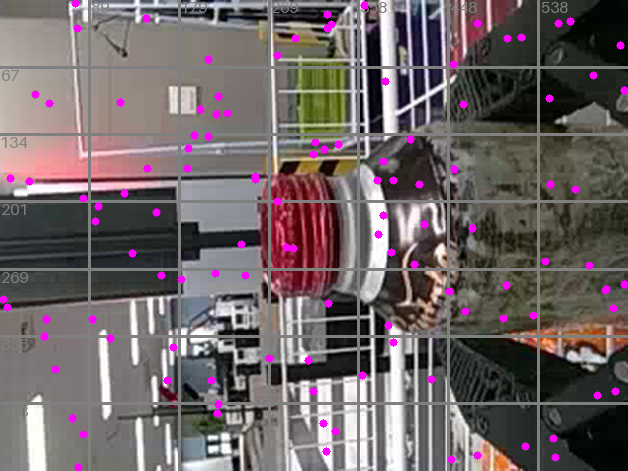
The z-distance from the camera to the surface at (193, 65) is 1.86 metres.
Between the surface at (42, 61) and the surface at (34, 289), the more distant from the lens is the surface at (42, 61).
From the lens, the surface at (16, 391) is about 3.14 metres away.
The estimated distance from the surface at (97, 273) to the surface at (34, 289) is 0.18 metres.
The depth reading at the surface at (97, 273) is 1.22 metres.
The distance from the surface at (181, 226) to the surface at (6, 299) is 0.56 metres.
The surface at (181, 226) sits 1.19 metres from the camera.
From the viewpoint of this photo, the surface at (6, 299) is 1.16 metres away.
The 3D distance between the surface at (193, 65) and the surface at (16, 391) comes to 2.98 metres.
